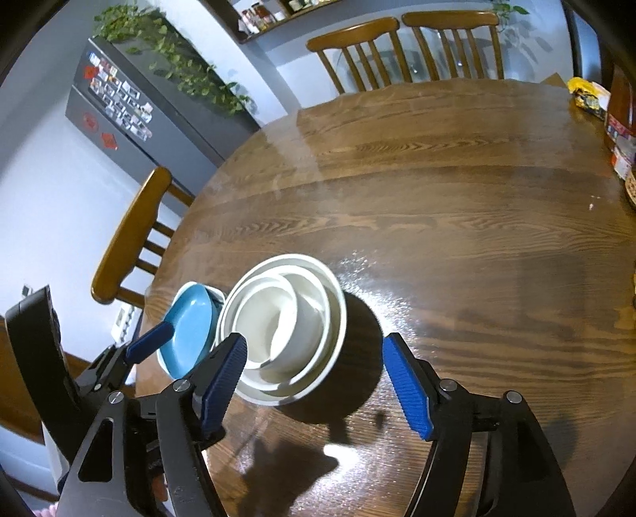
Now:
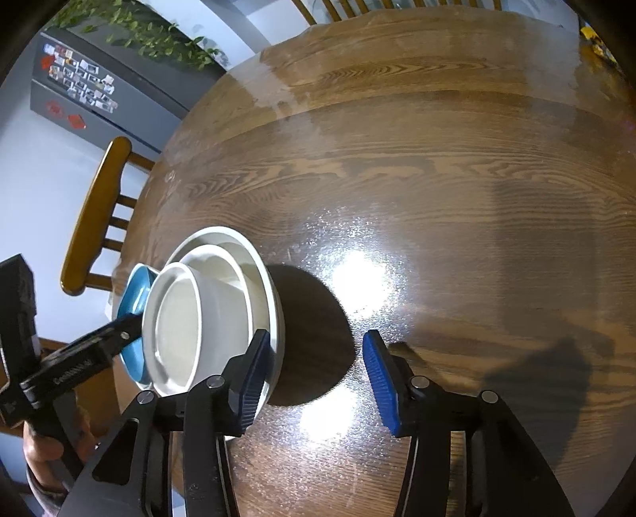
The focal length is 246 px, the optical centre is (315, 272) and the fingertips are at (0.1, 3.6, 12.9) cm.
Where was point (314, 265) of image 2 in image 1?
[355, 288]
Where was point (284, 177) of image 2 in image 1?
[330, 226]
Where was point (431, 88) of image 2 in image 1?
[437, 165]
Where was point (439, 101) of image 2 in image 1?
[443, 175]
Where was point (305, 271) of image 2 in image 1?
[350, 293]
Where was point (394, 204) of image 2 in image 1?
[411, 248]
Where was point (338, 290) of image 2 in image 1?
[373, 304]
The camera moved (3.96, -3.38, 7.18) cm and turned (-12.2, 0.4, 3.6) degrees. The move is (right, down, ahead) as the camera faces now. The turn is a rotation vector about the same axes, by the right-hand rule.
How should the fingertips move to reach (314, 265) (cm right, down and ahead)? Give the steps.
In image 1: (355, 288)
Lens distortion: small
With the camera's turn undone = (355, 288) rotated by (12.2, -0.4, -3.6) degrees = (353, 233)
Parallax in x = 353 - 314 = 39 px
Pixels from centre = 353 - 315 = 38 px
Depth = (focal length · move right - pixels from centre · move ahead) / parallax = (246 · 3.96 - 38 · 7.18) / 39 = (974.16 - 272.84) / 39 = 701.32 / 39 = 18.0 cm
Right of the camera = (x - centre x) · depth / focal length = (314 - 315) · 18.0 / 246 = -0.1 cm
Down from the camera = (y - centre y) · depth / focal length = (265 - 272) · 18.0 / 246 = -0.5 cm
From the fingertips = (right, down, depth) - fingertips = (-0.1, -0.5, 18.0) - (0.1, 3.6, 12.9) = (-0.2, -4.1, 5.1) cm
Between the fingers? no
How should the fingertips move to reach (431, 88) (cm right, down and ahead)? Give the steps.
In image 1: (437, 165)
Lens distortion: too large to triangulate
Depth ≈ 16.0 cm
Right of the camera ≈ 10.6 cm
Down from the camera ≈ -16.9 cm
From the fingertips = (right, down, depth) - fingertips = (10.6, -16.9, 16.0) - (0.1, 3.6, 12.9) = (10.5, -20.5, 3.1) cm
Between the fingers? no
